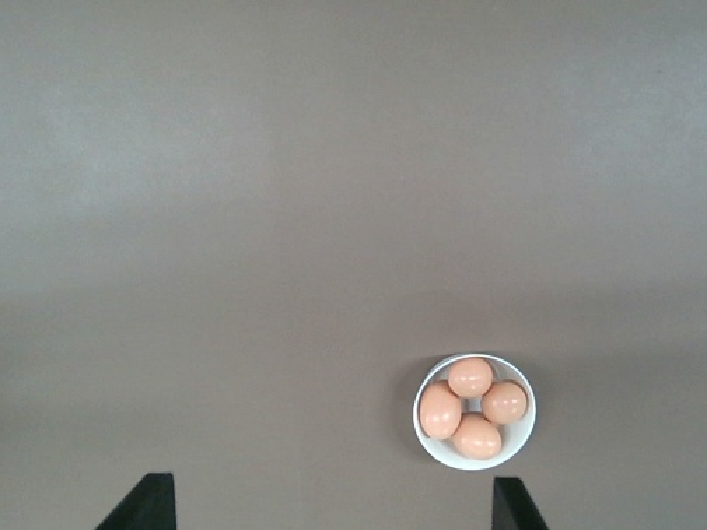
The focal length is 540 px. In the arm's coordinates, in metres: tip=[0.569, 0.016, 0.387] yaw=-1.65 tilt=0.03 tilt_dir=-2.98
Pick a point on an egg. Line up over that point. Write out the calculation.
Egg: pixel (475, 439)
Spot straight below the gripper: (357, 297)
Error right in the picture ≈ 0.109 m
Error up in the picture ≈ -0.131 m
Picture right, in the arm's axes = (cos(yaw), sin(yaw)) = (cos(-1.65), sin(-1.65)) = (-0.079, -0.997)
Picture up, in the arm's axes = (-sin(yaw), cos(yaw)) = (0.997, -0.079)
Move = error right × picture right + error up × picture up = 0.109 × (-0.079, -0.997) + (-0.131) × (0.997, -0.079) = (-0.139, -0.098) m
Goal = tip + move = (0.569, 0.016) + (-0.139, -0.098) = (0.430, -0.082) m
Distance to move = √((-0.139)² + (-0.098)²) = 0.170 m
Lined up to begin with (within 0.02 m)? 0.170 ≥ 0.02, so no
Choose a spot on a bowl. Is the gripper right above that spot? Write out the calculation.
Bowl: pixel (515, 432)
Spot straight below the gripper: (357, 297)
Error right in the picture ≈ 0.152 m
Error up in the picture ≈ -0.130 m
Picture right, in the arm's axes = (cos(yaw), sin(yaw)) = (cos(-1.65), sin(-1.65)) = (-0.079, -0.997)
Picture up, in the arm's axes = (-sin(yaw), cos(yaw)) = (0.997, -0.079)
Move = error right × picture right + error up × picture up = 0.152 × (-0.079, -0.997) + (-0.130) × (0.997, -0.079) = (-0.142, -0.141) m
Goal = tip + move = (0.569, 0.016) + (-0.142, -0.141) = (0.427, -0.125) m
Distance to move = √((-0.142)² + (-0.141)²) = 0.200 m
Lined up (within 0.02 m)? 0.200 ≥ 0.02, so no
